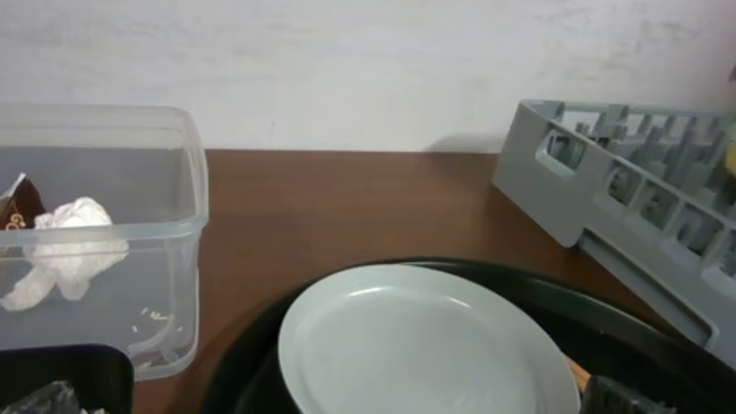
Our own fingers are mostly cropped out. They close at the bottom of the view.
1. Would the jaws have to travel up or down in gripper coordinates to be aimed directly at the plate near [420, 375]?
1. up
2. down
2
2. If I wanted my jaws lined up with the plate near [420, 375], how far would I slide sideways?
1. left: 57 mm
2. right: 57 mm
2
